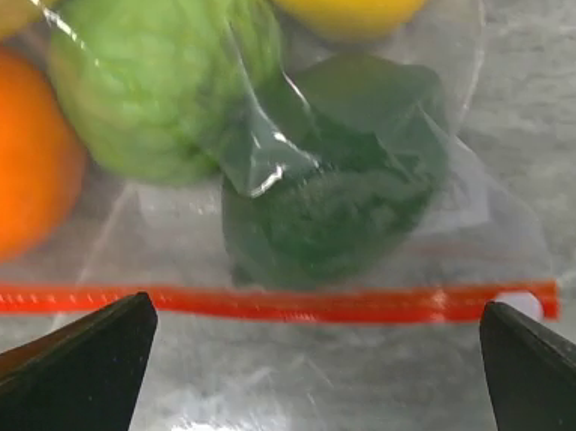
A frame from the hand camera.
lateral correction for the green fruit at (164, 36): left
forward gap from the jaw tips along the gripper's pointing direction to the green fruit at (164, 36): 65 millimetres
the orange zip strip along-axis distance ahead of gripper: 27 millimetres
